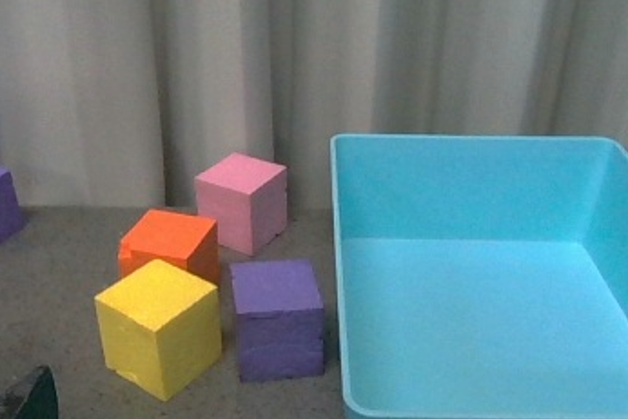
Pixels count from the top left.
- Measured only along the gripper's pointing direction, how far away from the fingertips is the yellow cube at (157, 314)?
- Approx. 30.0 centimetres.
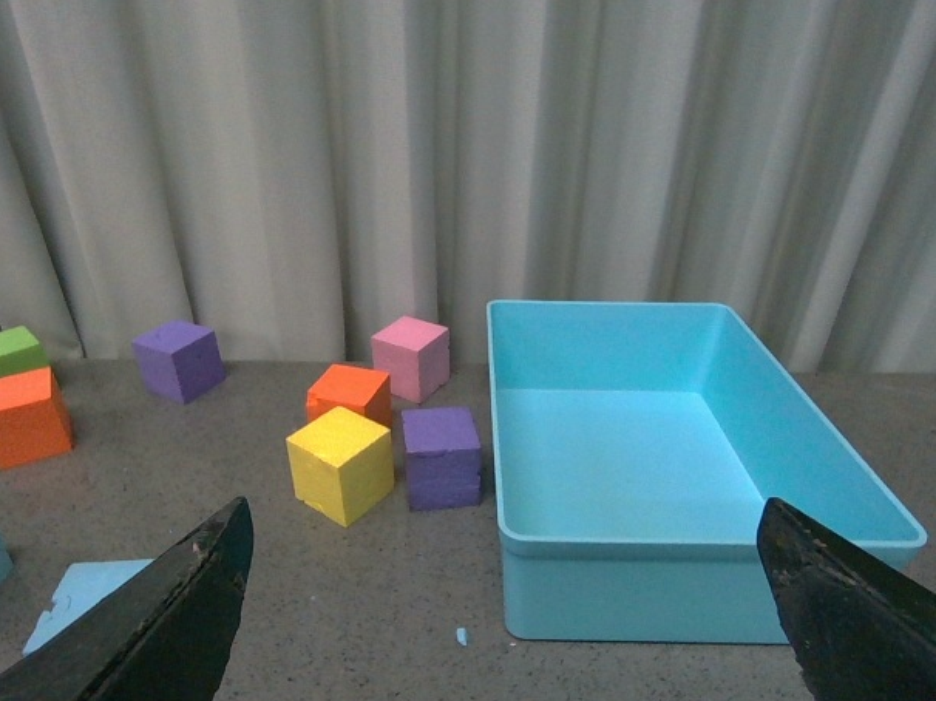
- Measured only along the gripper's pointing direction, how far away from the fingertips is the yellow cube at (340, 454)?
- Approx. 29.8 centimetres.
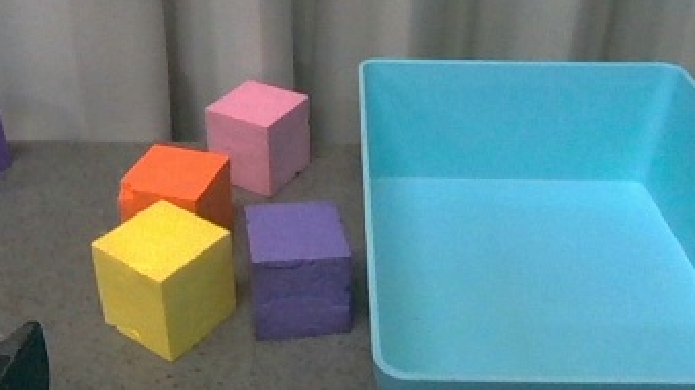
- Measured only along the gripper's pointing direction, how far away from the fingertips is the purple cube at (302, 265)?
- Approx. 30.5 centimetres.
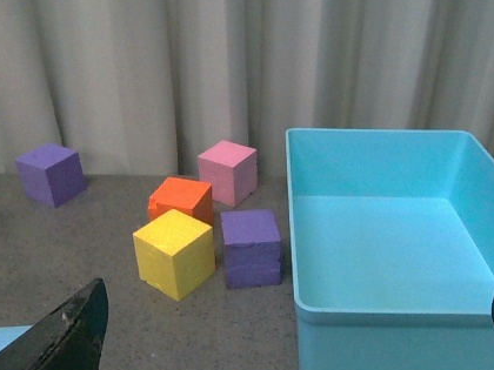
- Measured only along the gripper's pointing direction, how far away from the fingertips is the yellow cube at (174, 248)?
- Approx. 29.4 centimetres.
